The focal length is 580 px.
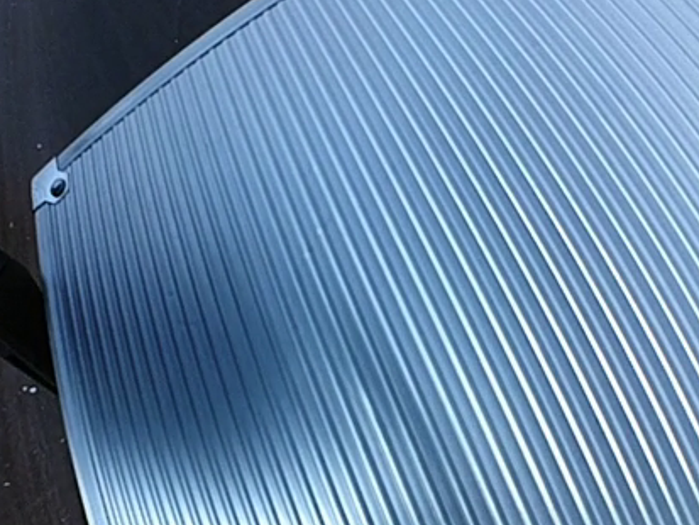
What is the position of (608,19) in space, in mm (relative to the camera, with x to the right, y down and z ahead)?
(56, -54, 110)

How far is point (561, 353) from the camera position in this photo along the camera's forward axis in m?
0.09

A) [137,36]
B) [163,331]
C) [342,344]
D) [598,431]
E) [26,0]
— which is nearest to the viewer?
[598,431]

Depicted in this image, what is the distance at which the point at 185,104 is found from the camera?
6.03 inches

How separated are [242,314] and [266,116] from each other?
50 mm

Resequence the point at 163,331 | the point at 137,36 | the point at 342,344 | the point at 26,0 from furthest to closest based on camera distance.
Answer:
the point at 26,0, the point at 137,36, the point at 163,331, the point at 342,344

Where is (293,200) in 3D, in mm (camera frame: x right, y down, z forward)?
(-12, -14, 127)

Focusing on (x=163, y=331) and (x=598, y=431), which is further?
(x=163, y=331)

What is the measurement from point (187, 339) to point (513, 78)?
0.09m

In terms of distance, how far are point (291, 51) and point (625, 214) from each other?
0.300 ft

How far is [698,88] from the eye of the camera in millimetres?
97

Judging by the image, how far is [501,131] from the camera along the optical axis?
0.11m

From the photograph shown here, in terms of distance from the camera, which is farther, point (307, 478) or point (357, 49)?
point (357, 49)

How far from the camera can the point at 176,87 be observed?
0.16 metres

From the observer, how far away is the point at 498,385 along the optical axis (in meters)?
0.10

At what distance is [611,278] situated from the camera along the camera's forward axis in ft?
0.31

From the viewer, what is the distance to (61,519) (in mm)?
214

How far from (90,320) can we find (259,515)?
73mm

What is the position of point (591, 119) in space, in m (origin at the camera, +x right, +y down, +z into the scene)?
(0.047, -0.029, 0.104)

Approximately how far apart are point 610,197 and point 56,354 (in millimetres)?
147

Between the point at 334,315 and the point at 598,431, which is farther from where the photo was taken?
the point at 334,315

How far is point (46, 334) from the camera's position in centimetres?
16.0

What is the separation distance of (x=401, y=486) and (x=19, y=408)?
226 mm
